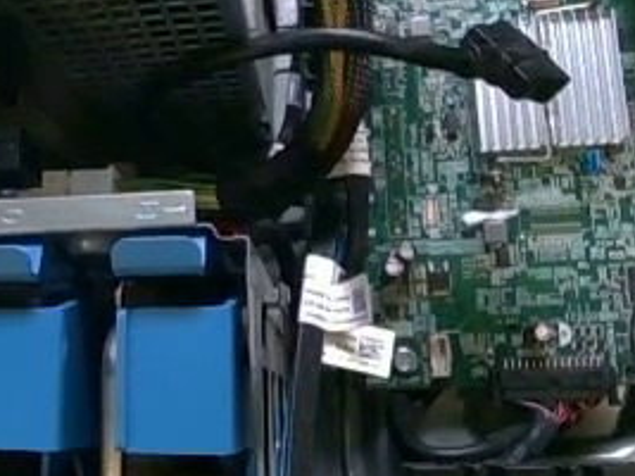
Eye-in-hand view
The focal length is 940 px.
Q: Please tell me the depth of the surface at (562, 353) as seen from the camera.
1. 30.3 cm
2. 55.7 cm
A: 1
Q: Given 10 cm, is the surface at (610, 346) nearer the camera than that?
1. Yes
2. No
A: 2
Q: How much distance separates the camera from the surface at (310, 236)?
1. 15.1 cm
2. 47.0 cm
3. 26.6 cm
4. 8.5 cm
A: 3
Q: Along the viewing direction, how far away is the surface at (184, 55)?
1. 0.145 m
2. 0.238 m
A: 2
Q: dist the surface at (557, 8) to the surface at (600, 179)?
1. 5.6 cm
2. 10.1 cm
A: 1
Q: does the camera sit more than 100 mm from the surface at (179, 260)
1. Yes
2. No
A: 1
